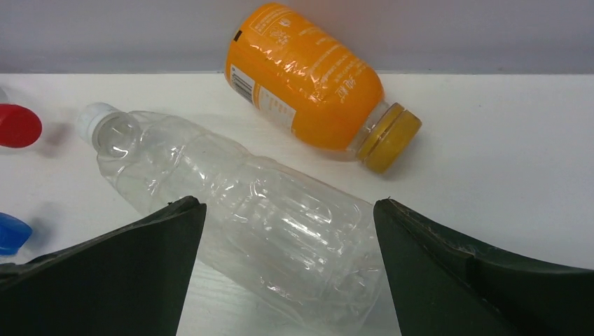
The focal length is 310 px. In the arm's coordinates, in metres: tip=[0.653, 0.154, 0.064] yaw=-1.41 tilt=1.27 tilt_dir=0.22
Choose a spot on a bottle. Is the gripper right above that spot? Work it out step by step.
Bottle: pixel (289, 241)
Where the gripper would land: (301, 221)
Error right in the image ≈ -0.008 m
Error up in the image ≈ -0.012 m
Image right, in the arm's axes = (cos(yaw), sin(yaw)) = (cos(-1.41), sin(-1.41)) = (0.160, -0.987)
Image up, in the arm's axes = (-sin(yaw), cos(yaw)) = (0.987, 0.160)
Move = error right × image right + error up × image up = -0.008 × (0.160, -0.987) + (-0.012) × (0.987, 0.160) = (-0.013, 0.006) m
New position = tip + move = (0.653, 0.154) + (-0.013, 0.006) = (0.640, 0.160) m
Distance to move = √((-0.013)² + 0.006²) = 0.014 m
Lined up (within 0.02 m)? 0.014 < 0.02, so yes
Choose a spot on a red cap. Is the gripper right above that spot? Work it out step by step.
Red cap: pixel (19, 120)
Where the gripper would land: (301, 221)
Error right in the image ≈ -0.208 m
Error up in the image ≈ 0.077 m
Image right, in the arm's axes = (cos(yaw), sin(yaw)) = (cos(-1.41), sin(-1.41)) = (0.160, -0.987)
Image up, in the arm's axes = (-sin(yaw), cos(yaw)) = (0.987, 0.160)
Move = error right × image right + error up × image up = -0.208 × (0.160, -0.987) + 0.077 × (0.987, 0.160) = (0.043, 0.218) m
New position = tip + move = (0.653, 0.154) + (0.043, 0.218) = (0.696, 0.372) m
Distance to move = √(0.043² + 0.218²) = 0.222 m
Lined up (within 0.02 m)? 0.222 ≥ 0.02, so no
